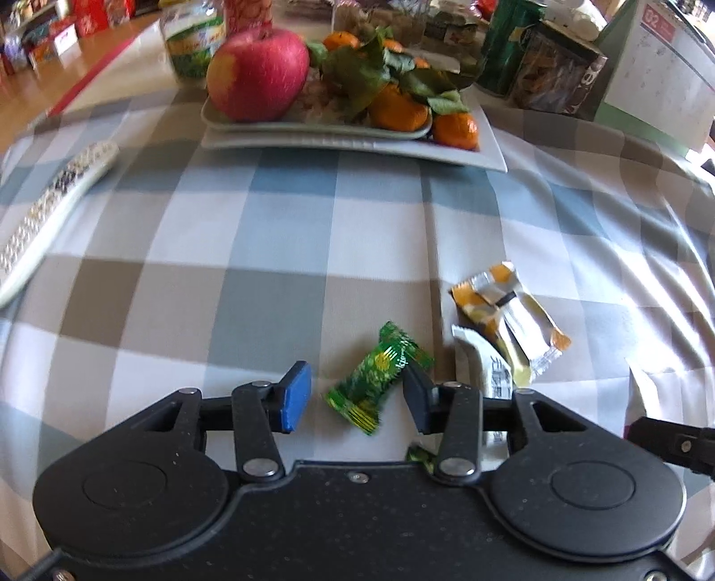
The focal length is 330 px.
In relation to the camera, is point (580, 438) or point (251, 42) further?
point (251, 42)

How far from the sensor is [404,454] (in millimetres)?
158

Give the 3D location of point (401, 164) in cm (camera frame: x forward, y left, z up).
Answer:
(24.9, -3.2, 10.0)

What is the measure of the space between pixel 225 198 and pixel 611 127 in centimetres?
40.3

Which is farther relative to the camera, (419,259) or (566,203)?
(566,203)

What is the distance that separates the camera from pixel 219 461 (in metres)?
0.143

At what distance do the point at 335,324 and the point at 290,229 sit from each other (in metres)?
0.072

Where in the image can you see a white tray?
(485, 148)

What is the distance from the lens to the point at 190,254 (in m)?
0.199

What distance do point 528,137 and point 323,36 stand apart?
31.7 centimetres

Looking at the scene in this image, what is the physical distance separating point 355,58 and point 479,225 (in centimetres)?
15.7

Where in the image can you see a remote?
(54,201)

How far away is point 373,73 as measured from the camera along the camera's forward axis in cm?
19.9

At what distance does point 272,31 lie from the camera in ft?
0.583

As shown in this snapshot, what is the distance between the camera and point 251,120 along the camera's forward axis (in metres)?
0.211

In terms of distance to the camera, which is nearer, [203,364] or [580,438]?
[580,438]

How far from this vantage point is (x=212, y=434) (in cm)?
14.9

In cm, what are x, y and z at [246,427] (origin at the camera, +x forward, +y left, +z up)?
(7.5, 2.8, -3.4)

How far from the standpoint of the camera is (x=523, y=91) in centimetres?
28.4
